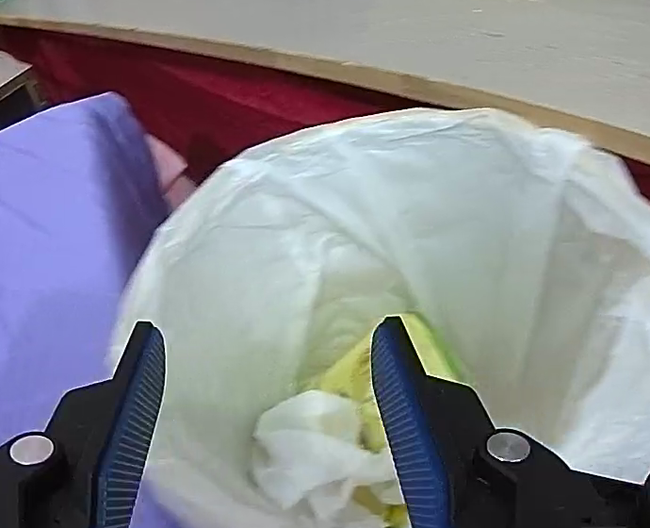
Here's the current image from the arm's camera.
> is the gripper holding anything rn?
No, the jaws are open with nothing between them that they're gripping.
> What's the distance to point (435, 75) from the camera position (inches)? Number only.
12.9
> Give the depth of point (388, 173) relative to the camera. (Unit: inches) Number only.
13.8
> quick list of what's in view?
A lined bin with crumpled white and yellow trash in it, purple fabric, red cloth, a pale tabletop and the gripper's two jaws.
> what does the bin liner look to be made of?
Thin white plastic
